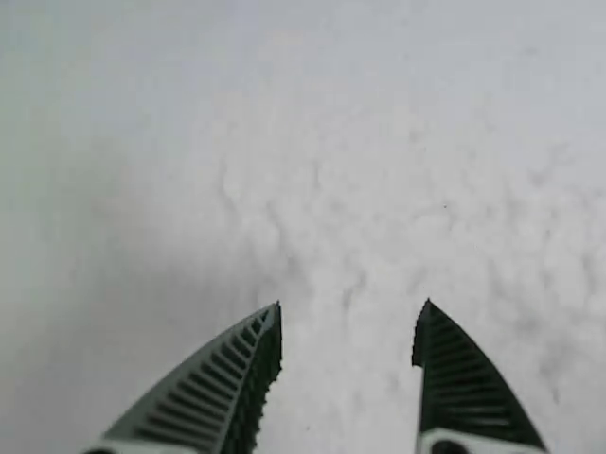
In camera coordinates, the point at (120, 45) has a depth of 21 cm.
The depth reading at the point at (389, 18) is 21 cm.
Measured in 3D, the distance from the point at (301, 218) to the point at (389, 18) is 11 cm.
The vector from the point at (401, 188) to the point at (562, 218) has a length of 7 cm.
